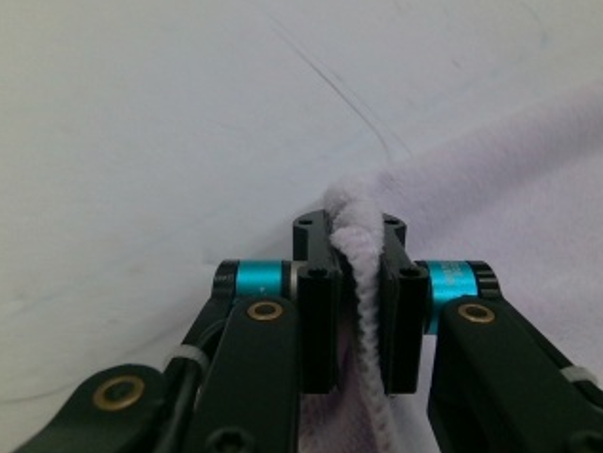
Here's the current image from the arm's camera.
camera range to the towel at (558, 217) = 0.14 metres.
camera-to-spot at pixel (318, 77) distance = 0.16 metres.
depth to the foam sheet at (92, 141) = 0.13 metres.
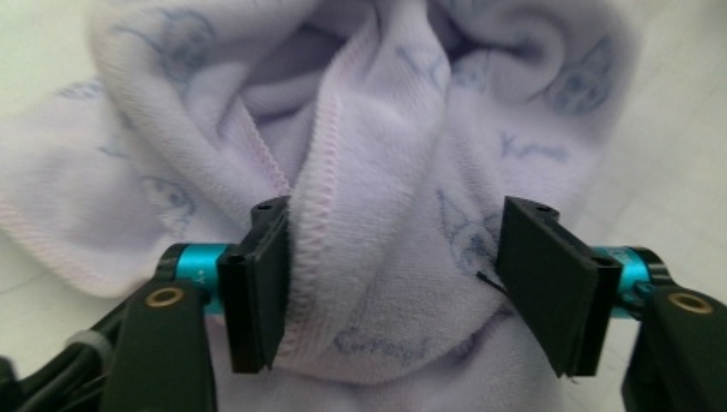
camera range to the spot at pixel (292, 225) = 0.08 metres.
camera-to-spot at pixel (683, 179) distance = 0.14 metres.
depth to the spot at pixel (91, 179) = 0.11 metres.
